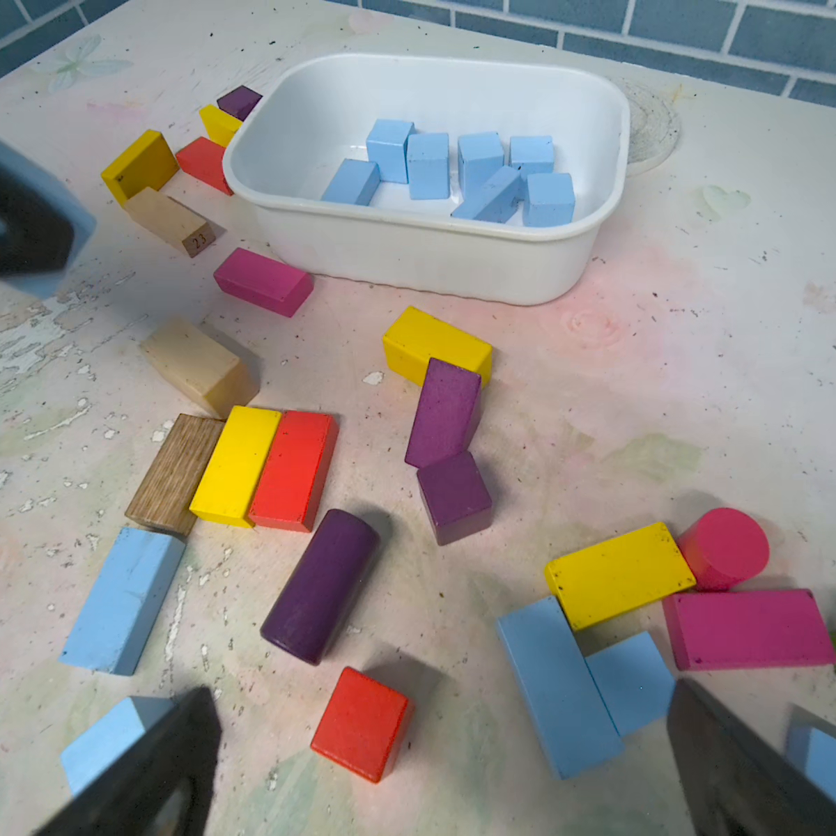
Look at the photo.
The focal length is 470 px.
**Question:** Find the true width of the blue block seen at (575,729).
**Answer:** 3cm

**Question:** Which is nearer to the camera, would you say: the blue block seen at (575,729) or the white tub seen at (390,242)?
**Answer:** the blue block

**Question:** How far is the white tub seen at (390,242) from the yellow block seen at (631,570)?
**Answer:** 21cm

**Question:** How long is it, the yellow block seen at (631,570)?
**Answer:** 6cm

